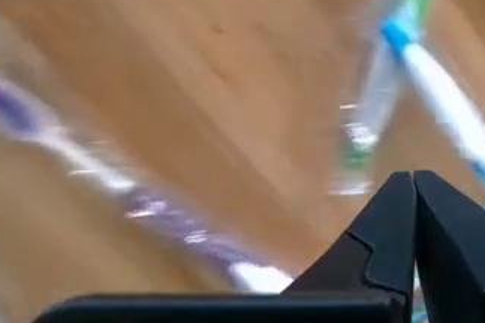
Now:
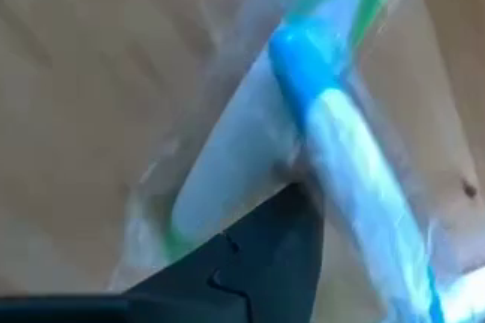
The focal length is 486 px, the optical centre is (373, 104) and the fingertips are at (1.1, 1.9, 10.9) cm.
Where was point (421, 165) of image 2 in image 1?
out of view
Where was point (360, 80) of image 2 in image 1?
[433, 45]
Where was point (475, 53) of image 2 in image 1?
out of view
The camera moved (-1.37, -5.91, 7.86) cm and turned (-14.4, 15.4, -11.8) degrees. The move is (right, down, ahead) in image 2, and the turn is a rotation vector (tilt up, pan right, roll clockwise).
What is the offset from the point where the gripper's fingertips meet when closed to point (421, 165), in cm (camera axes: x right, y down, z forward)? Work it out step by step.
In image 1: out of view, so can't triangulate
Estimated depth ≈ 10.8 cm
Right of the camera = (x − centre x) × depth ÷ focal length = (421 − 373) × 10.8 ÷ 486 = 1.1 cm
Down from the camera = (y − centre y) × depth ÷ focal length = (165 − 104) × 10.8 ÷ 486 = 1.4 cm
Offset = (right, down, depth) − fingertips = (1.1, 1.4, 10.8) − (1.1, 1.9, 10.9) = (0.0, -0.5, -0.1) cm
Would the fingertips close on that exact spot? yes
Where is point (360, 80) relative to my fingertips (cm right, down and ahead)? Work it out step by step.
In image 1: (433, 45)
Lens distortion: small
Corrected for the turn = (433, 45) rotated by (14.4, -15.4, 11.8) degrees = (326, -85)
Parallax in y = -85 − 80 = -165 px
Pixels from centre = -85 − 104 = -189 px
Depth = (focal length × move down − pixels from centre × move ahead) ÷ parallax = (486 × (-5.91) − (-189) × 7.86) ÷ (-165) = (-2872.26 − (-1485.54)) ÷ (-165) = -1386.72 ÷ (-165) = 8.4 cm
Right of the camera = (x − centre x) × depth ÷ focal length = (360 − 373) × 8.4 ÷ 486 = -0.2 cm
Down from the camera = (y − centre y) × depth ÷ focal length = (80 − 104) × 8.4 ÷ 486 = -0.4 cm
Offset = (right, down, depth) − fingertips = (-0.2, -0.4, 8.4) − (1.1, 1.9, 10.9) = (-1.3, -2.3, -2.5) cm
Would the fingertips close on that exact spot? no
